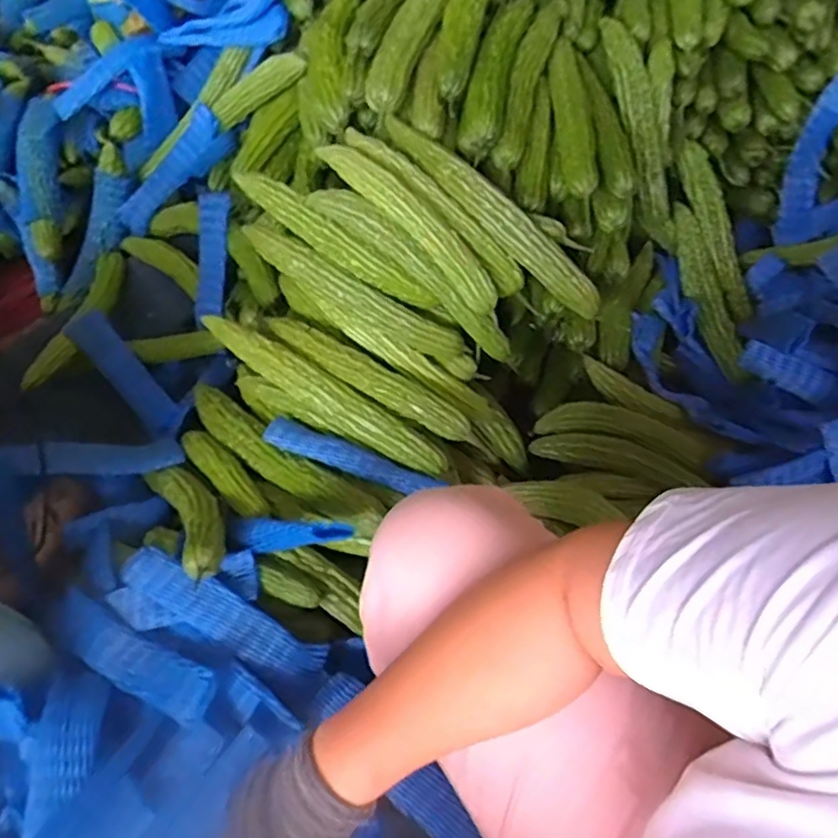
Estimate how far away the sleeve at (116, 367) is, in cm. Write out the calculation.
Edges: (78, 317), (175, 432)
True size ≈ 23.1 cm
Apparent size = sqrt((175 - 78)^2 + (432 - 317)^2) = 150 px
Focal length ≈ 650 px
Distance = focal length * true size / apparent size = 650 * 23.1 / 150 = 100.1 cm
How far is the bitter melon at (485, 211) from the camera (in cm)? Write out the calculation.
Edges: (393, 116), (595, 316)
True size ≈ 35.5 cm
Apparent size = sqrt((595 - 393)^2 + (316 - 116)^2) = 284 px
Distance = focal length * true size / apparent size = 650 * 35.5 / 284 = 81.2 cm
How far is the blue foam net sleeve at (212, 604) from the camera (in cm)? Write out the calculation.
Edges: (128, 558), (316, 672)
True size ≈ 24.8 cm
Apparent size = sqrt((316 - 128)^2 + (672 - 558)^2) = 220 px
Distance = focal length * true size / apparent size = 650 * 24.8 / 220 = 73.3 cm
